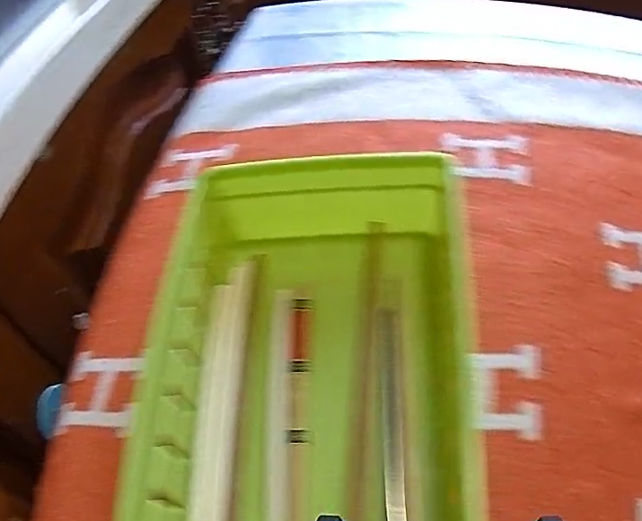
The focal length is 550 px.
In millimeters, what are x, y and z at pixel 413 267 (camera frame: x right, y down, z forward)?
(43, 3, 260)

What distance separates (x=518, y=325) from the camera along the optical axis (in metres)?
0.235

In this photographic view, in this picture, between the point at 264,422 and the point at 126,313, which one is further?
the point at 126,313

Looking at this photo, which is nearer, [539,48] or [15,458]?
[15,458]

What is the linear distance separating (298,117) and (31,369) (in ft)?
0.752

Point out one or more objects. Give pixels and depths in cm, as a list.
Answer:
- lime green tray (465, 361): 17.7 cm

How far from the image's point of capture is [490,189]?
0.958 feet

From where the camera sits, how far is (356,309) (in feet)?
0.820

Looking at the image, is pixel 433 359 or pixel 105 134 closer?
pixel 433 359

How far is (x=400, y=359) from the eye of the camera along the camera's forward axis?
23.0 centimetres

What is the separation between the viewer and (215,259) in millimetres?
265

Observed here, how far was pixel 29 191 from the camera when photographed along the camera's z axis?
30.9 cm

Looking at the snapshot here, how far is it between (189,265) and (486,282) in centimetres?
13.5

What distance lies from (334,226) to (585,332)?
0.131 m

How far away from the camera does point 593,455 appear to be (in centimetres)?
19.1

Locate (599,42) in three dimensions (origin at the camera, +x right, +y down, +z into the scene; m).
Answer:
(0.221, -0.201, 0.408)

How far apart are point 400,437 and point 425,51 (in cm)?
30.9

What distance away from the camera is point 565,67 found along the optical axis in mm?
378
